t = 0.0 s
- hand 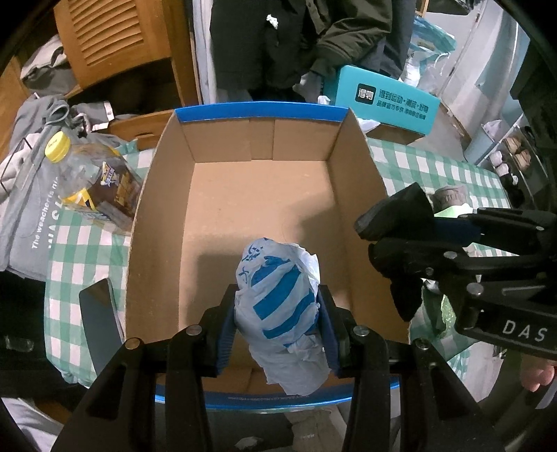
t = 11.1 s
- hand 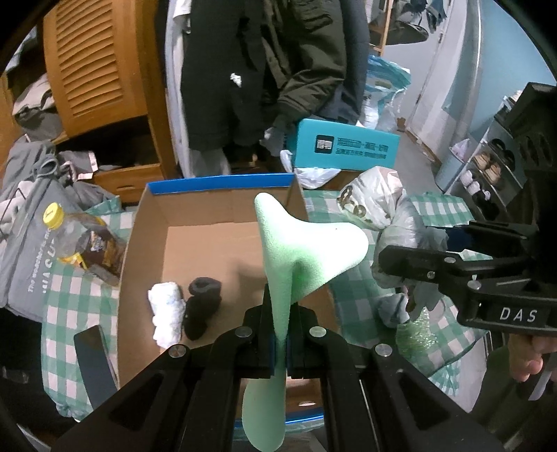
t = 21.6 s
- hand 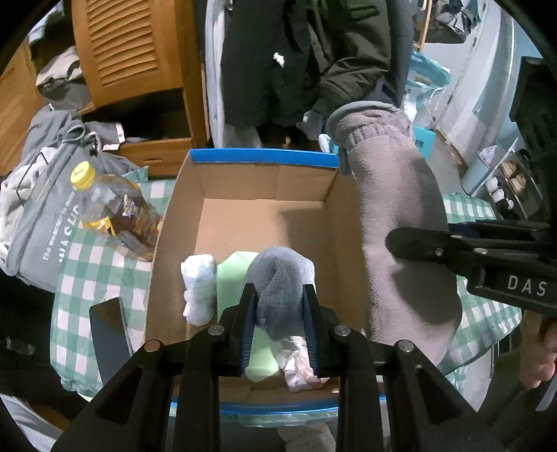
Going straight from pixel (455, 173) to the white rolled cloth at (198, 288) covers 1.78 m.
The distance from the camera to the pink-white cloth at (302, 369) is 0.20 m.
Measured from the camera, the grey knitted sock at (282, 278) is 0.11 m away.
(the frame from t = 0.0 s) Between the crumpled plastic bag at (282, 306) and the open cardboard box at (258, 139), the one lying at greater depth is the open cardboard box.
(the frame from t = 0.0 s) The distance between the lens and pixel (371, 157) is 0.20 m.
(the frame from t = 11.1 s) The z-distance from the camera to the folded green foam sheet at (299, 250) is 0.09 m.
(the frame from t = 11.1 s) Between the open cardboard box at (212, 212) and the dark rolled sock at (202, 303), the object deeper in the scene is the open cardboard box.
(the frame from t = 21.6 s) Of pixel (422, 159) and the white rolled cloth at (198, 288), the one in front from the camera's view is pixel (422, 159).
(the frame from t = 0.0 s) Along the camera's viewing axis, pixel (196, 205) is 0.29 m out.
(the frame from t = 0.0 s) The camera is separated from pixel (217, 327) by 0.08 m.
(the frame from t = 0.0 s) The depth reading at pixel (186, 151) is 0.27 m.
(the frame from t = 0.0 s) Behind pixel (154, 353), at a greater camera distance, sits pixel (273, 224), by 0.22 m.
